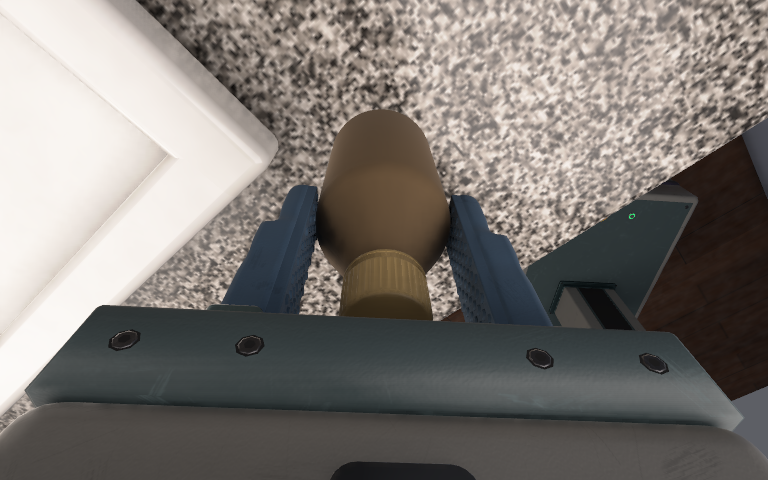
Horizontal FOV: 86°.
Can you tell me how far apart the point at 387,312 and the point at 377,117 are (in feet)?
0.37

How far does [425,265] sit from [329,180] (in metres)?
0.05

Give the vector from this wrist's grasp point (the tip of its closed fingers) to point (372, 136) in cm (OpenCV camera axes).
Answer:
(-0.4, -3.2, 0.5)

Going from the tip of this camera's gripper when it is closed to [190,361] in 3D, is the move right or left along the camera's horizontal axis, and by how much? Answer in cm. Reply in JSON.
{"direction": "left", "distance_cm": 3.1}

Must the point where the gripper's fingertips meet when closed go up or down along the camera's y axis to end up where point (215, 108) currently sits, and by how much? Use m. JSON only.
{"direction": "up", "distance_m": 0.087}

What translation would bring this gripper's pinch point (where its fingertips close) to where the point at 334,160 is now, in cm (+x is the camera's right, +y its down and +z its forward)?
(-2.0, -2.2, 0.6)

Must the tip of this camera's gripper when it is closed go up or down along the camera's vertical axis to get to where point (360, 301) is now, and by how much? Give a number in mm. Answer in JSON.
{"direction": "down", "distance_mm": 27}

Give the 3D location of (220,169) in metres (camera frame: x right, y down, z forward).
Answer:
(-0.129, -0.056, 0.324)

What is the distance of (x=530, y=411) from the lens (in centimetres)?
6.3

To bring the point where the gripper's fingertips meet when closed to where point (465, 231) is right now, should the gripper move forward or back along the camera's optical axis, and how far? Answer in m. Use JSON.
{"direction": "back", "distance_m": 0.028}

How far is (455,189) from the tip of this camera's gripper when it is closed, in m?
0.26

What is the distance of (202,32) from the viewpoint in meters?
0.33

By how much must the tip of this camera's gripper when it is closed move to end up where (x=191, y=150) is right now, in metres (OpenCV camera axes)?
(-0.148, -0.058, 0.152)

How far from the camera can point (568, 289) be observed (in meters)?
1.26

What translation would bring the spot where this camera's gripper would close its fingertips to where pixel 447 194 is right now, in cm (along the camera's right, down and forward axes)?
(6.4, -3.5, 24.7)

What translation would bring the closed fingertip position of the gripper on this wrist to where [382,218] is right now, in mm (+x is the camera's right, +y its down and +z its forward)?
(0, 4, -33)

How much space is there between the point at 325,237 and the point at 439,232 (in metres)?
0.04

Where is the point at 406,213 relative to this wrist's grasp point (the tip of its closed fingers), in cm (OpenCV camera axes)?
(0.8, 0.2, -3.0)

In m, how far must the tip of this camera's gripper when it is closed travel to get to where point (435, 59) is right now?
0.23

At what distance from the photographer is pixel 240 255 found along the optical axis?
0.45 m
